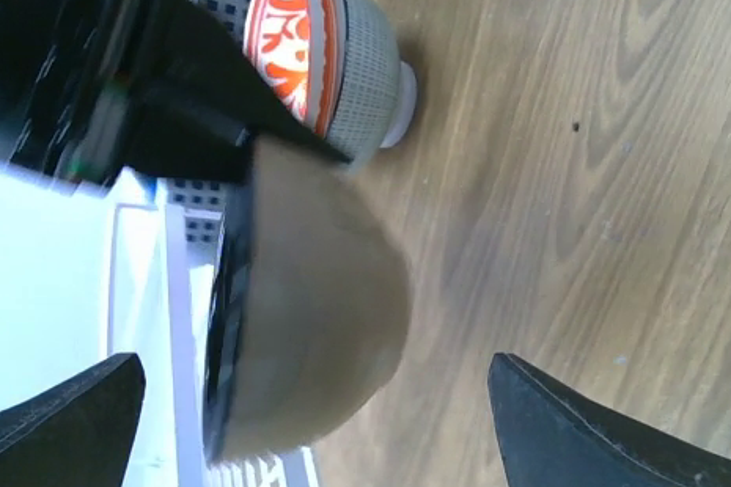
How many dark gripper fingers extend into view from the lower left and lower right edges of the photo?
There are two dark gripper fingers, one on each side.
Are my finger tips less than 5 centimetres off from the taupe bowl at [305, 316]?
Yes
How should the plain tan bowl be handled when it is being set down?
It should be held securely and lowered gently onto a stable surface, as it may chip or break if dropped.
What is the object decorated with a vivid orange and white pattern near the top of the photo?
It is a small patterned bowl with a pale foot.
